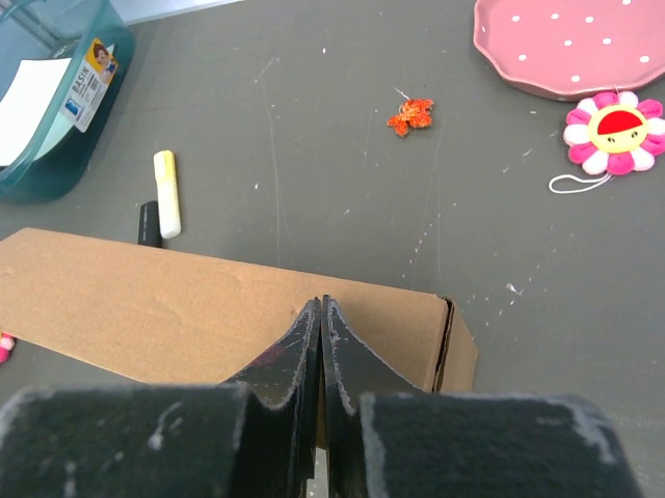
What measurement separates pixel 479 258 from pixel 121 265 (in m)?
0.257

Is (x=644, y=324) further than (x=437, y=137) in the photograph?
No

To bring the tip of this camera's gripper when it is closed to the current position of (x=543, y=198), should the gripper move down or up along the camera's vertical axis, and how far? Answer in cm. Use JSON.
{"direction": "up", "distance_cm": 6.4}

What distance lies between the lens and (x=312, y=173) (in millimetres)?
418

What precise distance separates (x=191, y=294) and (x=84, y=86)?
502 millimetres

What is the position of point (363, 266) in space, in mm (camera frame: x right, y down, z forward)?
(27, 12, 362)

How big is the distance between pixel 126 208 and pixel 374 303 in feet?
1.467

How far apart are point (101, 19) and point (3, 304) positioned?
0.507 m

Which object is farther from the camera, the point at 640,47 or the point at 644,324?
the point at 640,47

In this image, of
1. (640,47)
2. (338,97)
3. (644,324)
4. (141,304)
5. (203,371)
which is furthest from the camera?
(338,97)

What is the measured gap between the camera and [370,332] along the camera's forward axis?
14.4 centimetres

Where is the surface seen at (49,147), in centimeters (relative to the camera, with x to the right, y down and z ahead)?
(-35.1, -13.0, 50.0)

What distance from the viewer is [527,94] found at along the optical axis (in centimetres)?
36.6

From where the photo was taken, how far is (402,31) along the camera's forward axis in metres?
0.446

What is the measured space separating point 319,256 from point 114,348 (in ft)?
0.744

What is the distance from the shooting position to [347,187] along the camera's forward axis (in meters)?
0.397

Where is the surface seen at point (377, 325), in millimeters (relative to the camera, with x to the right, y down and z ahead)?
(16, 26, 145)

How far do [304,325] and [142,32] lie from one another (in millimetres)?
704

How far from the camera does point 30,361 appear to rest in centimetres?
46.3

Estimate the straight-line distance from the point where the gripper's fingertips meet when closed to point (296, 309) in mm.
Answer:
14

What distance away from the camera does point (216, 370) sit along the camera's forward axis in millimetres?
151

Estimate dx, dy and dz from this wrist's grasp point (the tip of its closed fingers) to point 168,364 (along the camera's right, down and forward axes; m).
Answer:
(-0.060, 0.024, 0.009)

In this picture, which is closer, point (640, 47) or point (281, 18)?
point (640, 47)

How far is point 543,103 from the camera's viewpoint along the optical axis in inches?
14.07

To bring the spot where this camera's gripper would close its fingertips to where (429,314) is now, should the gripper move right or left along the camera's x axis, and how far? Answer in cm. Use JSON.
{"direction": "right", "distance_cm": 3.8}

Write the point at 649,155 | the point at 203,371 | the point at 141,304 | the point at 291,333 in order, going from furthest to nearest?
the point at 649,155, the point at 141,304, the point at 203,371, the point at 291,333

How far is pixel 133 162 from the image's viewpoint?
1.726 ft
